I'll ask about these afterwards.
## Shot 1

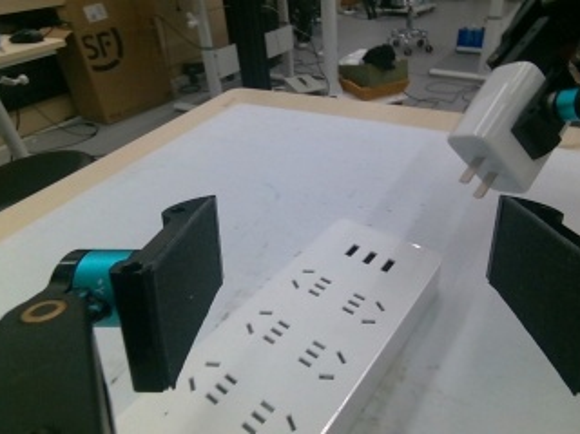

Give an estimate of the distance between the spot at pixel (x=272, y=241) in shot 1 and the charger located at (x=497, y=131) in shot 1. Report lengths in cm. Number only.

20.5

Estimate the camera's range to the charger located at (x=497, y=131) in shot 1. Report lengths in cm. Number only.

17.5

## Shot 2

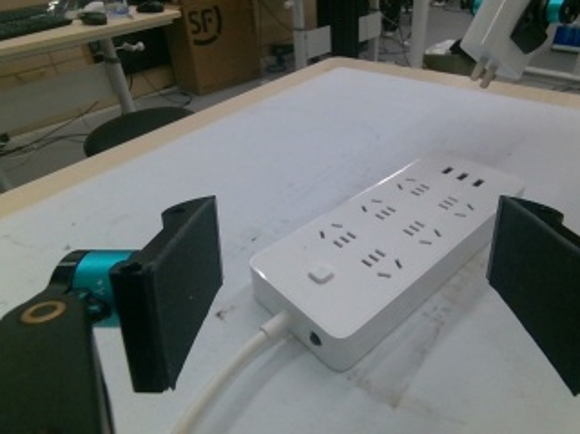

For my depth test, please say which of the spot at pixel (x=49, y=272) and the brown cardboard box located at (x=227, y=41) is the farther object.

brown cardboard box located at (x=227, y=41)

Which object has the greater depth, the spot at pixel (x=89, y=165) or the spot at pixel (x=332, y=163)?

spot at pixel (x=89, y=165)

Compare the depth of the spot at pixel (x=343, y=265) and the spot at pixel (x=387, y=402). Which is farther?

spot at pixel (x=343, y=265)

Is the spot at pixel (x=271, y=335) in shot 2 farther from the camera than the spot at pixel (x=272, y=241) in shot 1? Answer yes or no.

no

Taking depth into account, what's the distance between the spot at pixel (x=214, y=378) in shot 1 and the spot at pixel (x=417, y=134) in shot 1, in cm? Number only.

38.8

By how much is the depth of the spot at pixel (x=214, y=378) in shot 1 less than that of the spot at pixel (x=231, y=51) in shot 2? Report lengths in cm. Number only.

245.7

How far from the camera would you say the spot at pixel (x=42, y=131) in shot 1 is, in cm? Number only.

238.3

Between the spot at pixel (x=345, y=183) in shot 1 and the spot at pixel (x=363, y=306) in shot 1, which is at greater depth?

spot at pixel (x=345, y=183) in shot 1

